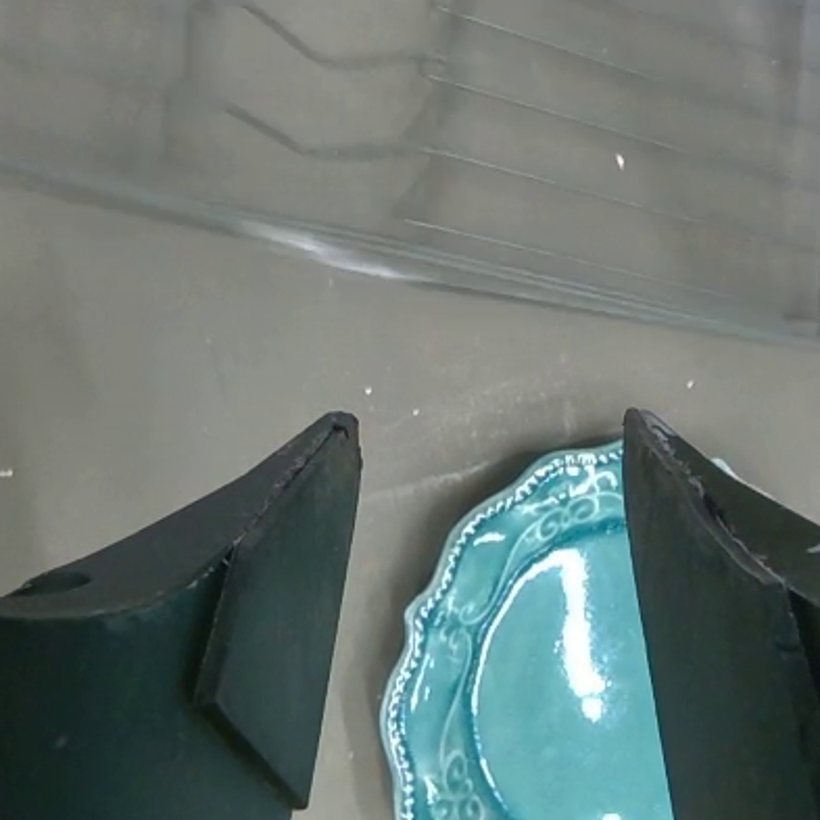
In image terms, is the teal plate at pixel (520, 716) left of the end effector? Write 1 for yes and 0 for no.
Answer:
0
what sideways move puts the gripper in line with the dish rack at pixel (710, 76)?
Answer:
right by 10.7 cm
How far should the end effector advance along its axis to be level with the dish rack at pixel (710, 76)?
Answer:
roughly 26.7 cm
